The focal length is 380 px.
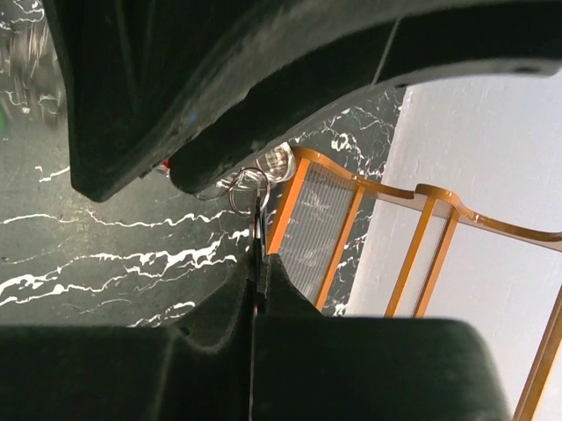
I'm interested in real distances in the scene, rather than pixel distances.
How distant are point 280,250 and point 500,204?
367 millimetres

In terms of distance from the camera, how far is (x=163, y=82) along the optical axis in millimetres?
77

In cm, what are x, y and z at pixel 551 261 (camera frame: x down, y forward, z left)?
(7.5, 54.8, -39.2)

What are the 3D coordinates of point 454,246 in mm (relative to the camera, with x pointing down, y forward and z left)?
(60, 625, -285)

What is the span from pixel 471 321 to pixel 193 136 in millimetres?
647

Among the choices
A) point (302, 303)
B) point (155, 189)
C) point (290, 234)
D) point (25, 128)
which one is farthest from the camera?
point (290, 234)

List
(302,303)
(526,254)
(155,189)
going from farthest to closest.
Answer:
(526,254)
(155,189)
(302,303)

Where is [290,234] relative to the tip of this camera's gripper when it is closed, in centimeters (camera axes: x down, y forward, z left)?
(1.0, 31.7, -1.9)

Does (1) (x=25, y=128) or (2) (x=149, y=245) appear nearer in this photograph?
(1) (x=25, y=128)

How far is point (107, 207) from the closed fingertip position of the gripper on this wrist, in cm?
17.6

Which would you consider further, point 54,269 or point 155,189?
point 155,189

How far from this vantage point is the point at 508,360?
58.0 centimetres

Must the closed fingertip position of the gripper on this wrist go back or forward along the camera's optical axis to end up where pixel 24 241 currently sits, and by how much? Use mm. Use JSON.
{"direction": "forward", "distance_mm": 90}

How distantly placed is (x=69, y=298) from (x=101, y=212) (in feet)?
0.219

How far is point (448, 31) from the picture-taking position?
0.089 m

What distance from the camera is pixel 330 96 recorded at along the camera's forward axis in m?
0.105

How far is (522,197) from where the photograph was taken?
56.9cm

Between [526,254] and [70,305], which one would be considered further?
[526,254]

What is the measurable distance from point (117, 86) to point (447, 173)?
2.069 ft

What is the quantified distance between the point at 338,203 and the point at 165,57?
0.464 meters

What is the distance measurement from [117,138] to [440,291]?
2.125 ft

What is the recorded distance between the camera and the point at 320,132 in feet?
1.546

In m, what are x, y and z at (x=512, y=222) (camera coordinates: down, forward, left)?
(0.018, 0.577, -0.352)

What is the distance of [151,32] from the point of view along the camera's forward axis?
0.077 m

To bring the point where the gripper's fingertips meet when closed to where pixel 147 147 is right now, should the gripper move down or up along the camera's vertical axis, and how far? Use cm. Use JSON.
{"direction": "up", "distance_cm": 3.3}

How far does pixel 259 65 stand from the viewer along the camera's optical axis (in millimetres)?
68

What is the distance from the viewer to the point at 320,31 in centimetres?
6.1
